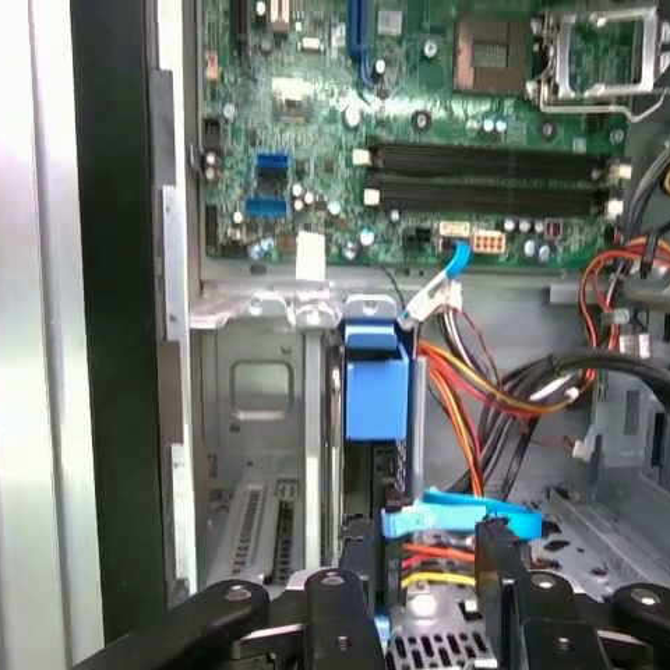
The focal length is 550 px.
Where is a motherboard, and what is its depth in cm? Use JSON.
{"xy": [380, 126], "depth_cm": 31.1}
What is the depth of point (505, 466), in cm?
35.7
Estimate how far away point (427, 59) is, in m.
0.310
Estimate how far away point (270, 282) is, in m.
0.319
